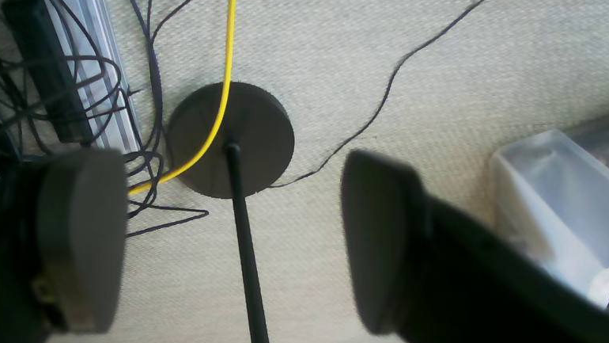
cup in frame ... no
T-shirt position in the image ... T-shirt not found
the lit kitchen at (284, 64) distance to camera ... not found
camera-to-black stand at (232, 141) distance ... 71.3 centimetres
